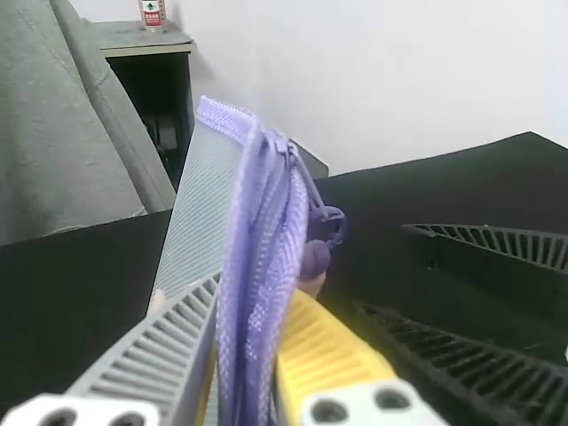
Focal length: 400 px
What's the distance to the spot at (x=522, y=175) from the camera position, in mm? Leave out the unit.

470

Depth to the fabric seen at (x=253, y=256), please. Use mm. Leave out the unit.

98

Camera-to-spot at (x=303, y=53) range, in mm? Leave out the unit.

1166

